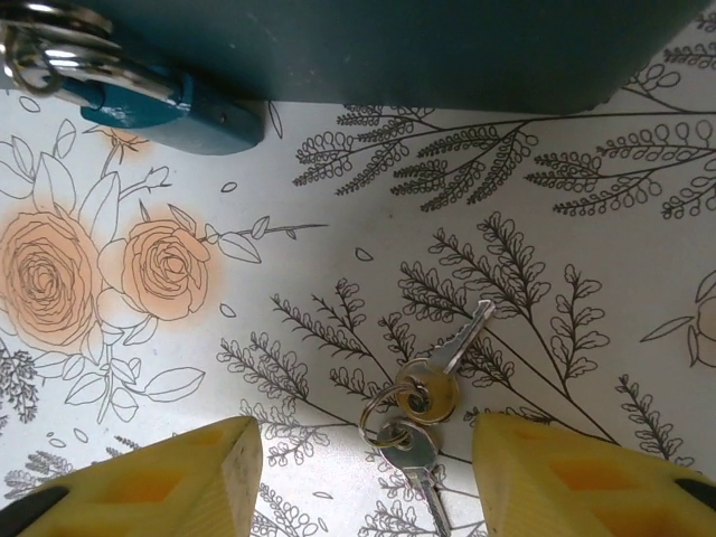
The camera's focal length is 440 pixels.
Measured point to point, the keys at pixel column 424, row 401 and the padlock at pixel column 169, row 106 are 8 cm apart.
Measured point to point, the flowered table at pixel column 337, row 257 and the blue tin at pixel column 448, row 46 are 5 cm apart.
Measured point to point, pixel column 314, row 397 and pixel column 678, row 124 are 9 cm apart.
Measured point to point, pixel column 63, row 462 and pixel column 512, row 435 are 13 cm apart.
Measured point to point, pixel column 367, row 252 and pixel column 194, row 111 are 4 cm apart.
